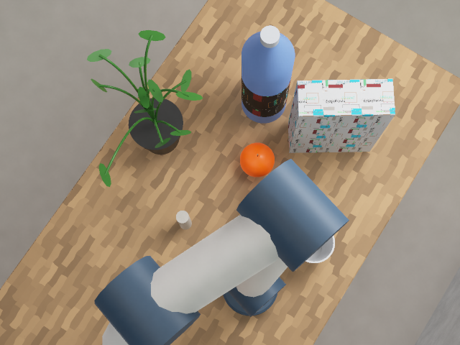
Looking at this photo, what's the depth of the bottle at (266, 75)? Round it.
roughly 1.1 meters
Is the cylinder at (183, 220) more distant from the camera than 0.6 meters? Yes or no?
yes
Which lies at a shorter distance from the camera: the spot at pixel (169, 151) or the box at (339, 115)?
the box at (339, 115)
